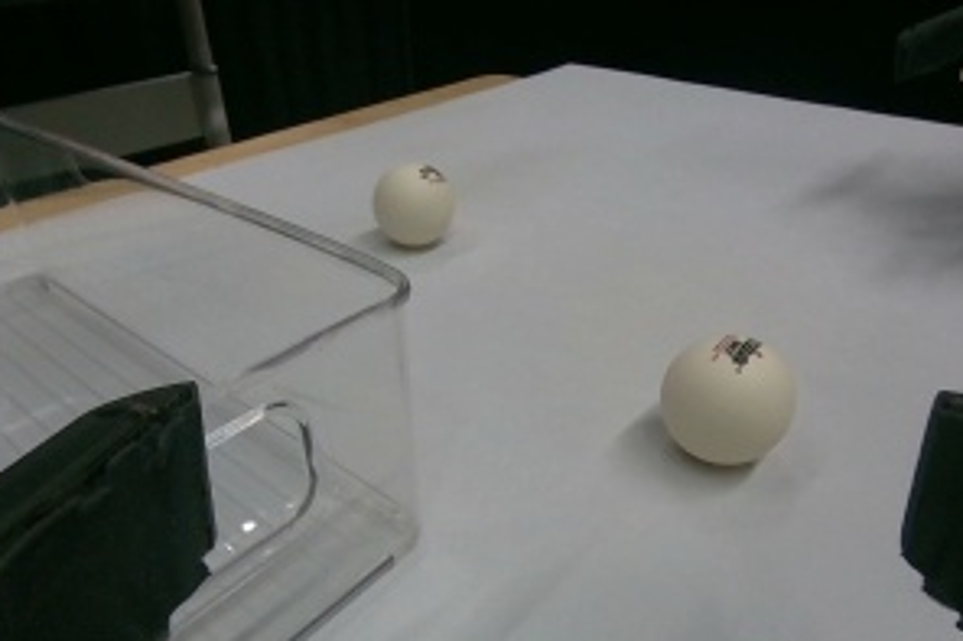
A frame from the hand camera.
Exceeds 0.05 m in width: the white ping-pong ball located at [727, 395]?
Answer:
no
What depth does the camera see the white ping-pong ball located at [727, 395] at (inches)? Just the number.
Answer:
7.9
